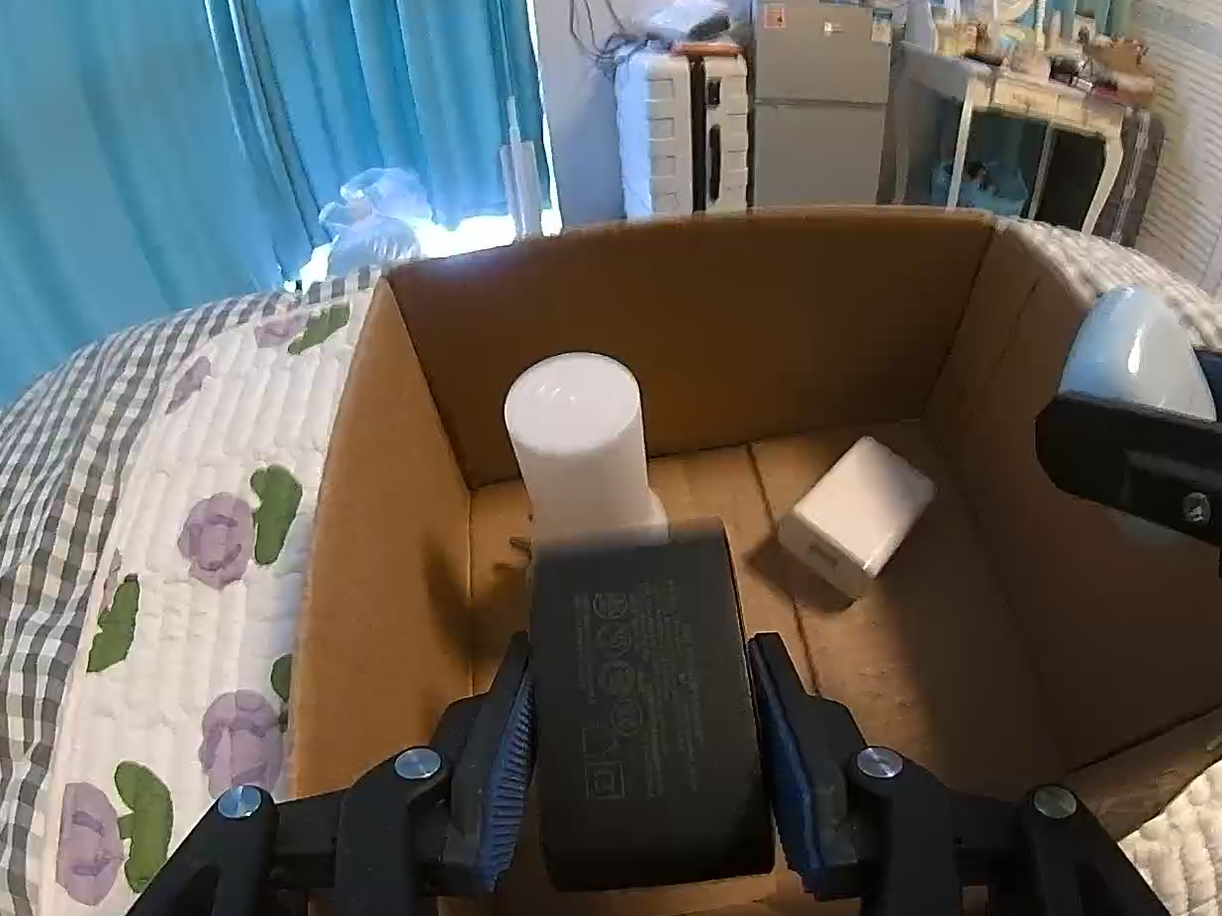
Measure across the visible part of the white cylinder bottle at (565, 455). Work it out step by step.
Actual size ≈ 3.0 cm
Edges: (518, 466), (643, 439)
Size in the image = √((643 − 518)² + (466 − 439)²) = 128 px
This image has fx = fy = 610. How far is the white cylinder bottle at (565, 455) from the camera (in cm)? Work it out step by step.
Depth = focal length × actual size ÷ size in the image = 610 × 3.0 ÷ 128 = 14.3 cm
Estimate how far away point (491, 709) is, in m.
0.09
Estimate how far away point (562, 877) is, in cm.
8.3
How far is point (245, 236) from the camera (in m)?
1.38
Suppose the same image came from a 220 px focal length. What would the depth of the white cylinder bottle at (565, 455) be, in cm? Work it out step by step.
Depth = focal length × actual size ÷ size in the image = 220 × 3.0 ÷ 128 = 5.2 cm
